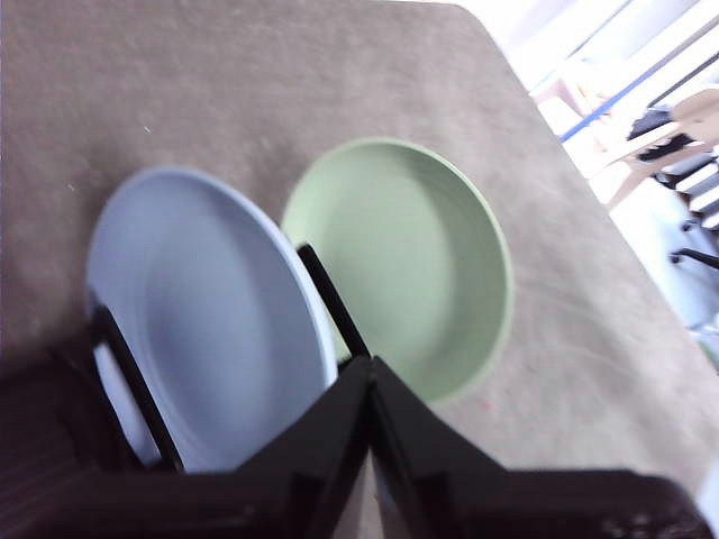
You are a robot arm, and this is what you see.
How far is the blue plate at <203, 314> from where the picture was taken (centimetres)? Answer in JSON.
Answer: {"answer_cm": 30.1}
The surface at <551, 366> vs the surface at <280, 386>, which is nearer the lens? Answer in JSON.
Answer: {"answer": "surface at <280, 386>"}
Distance of the surface at <176, 442> from the lens (centimetres)? Answer in JSON.
Answer: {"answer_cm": 31.4}
Give the 3D distance separating the blue plate at <203, 314> and the surface at <682, 385>. In centimetres, please. Answer in JSON.
Answer: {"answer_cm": 71.2}
What depth does the camera see the surface at <682, 385> at (centimetres)? Answer in JSON.
Answer: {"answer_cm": 73.4}
So how far is the surface at <219, 126> from the surface at <176, 442> (centimetres)? Answer in JSON.
Answer: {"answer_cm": 31.5}
If I'm looking through this camera, how far away is the surface at <41, 109> (centimetres)? Answer in JSON.
Answer: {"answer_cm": 41.9}
I want to know how far the surface at <152, 183> is from the camera. In centimetres, please. Answer in JSON.
Answer: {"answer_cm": 28.3}
